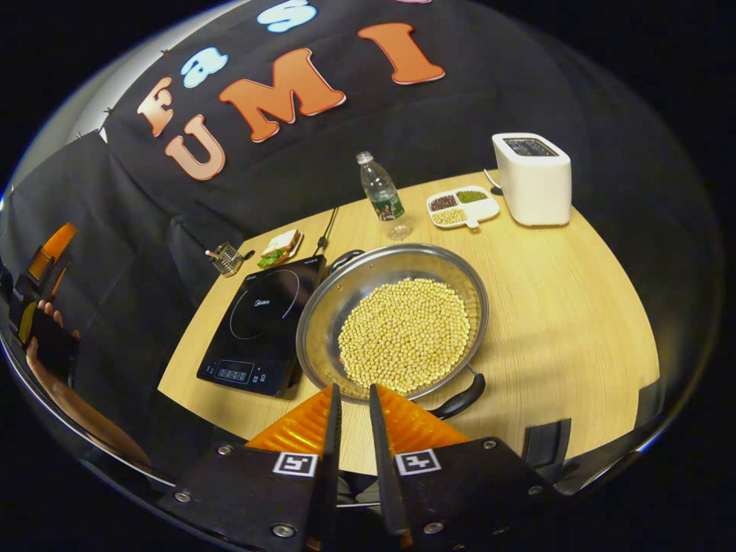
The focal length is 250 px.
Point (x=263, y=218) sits 0.841 m from the camera.
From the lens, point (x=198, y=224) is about 0.832 m away.
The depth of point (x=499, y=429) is 0.205 m.
